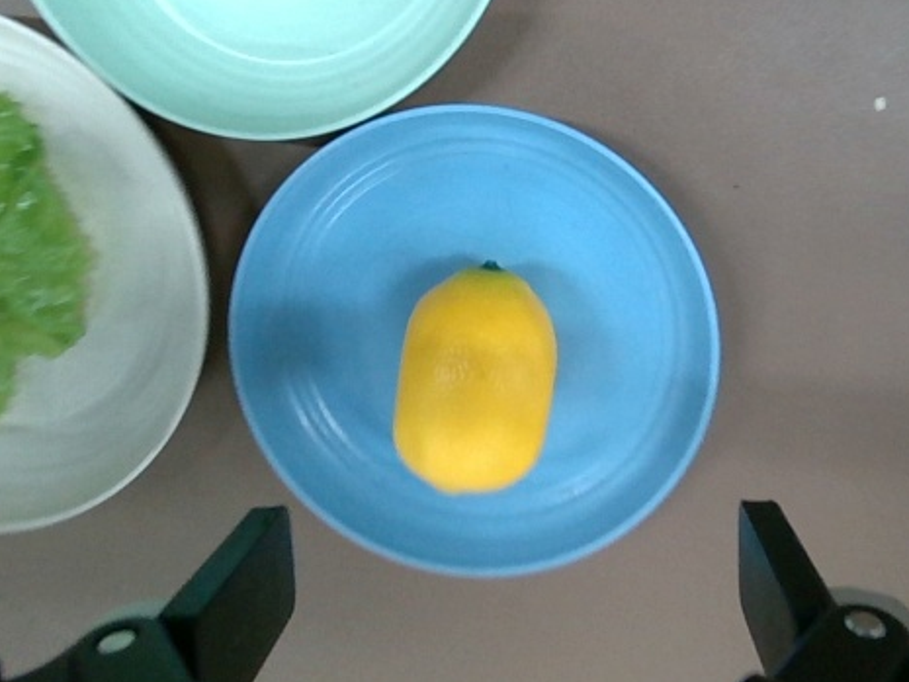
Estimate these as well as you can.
vertical gripper-frame offset to the blue plate @ [425, 194] in centimetres? -> up: 6.2 centimetres
what move, relative to the hand itself, reaches the lemon
Give it in centimetres. -> left: 1.9 centimetres, up: 1.2 centimetres and forward: 10.8 centimetres
How deep is the blue plate @ [425, 194] relative to the fingertips, in the gripper's pointing direction in centimetres? -> 15.3 centimetres
is the blue plate @ [425, 194] more right than the gripper fingers -> no
